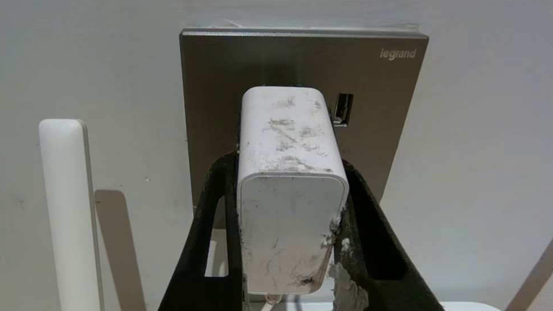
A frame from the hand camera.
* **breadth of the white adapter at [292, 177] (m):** 0.029
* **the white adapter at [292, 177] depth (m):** 0.095
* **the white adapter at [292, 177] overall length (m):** 0.069
